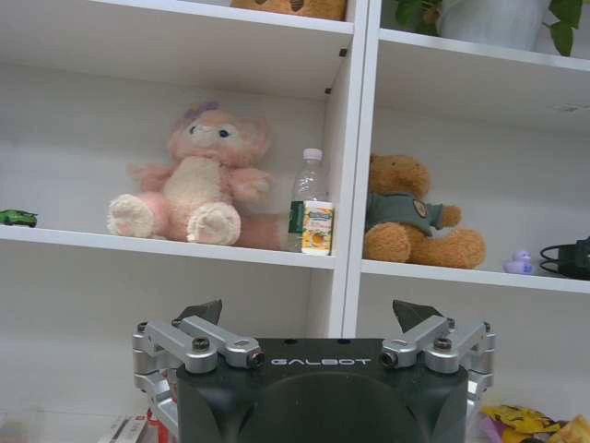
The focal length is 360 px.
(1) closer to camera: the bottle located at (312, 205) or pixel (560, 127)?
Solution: The bottle located at (312, 205)
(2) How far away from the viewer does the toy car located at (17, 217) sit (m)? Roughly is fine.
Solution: About 0.53 metres
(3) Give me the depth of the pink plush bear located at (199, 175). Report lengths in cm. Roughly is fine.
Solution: About 61 centimetres
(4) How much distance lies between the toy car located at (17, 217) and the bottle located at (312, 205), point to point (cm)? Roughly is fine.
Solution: About 44 centimetres
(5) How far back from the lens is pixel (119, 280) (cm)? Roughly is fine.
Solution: About 71 centimetres
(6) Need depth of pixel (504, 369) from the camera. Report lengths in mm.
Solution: About 768 millimetres
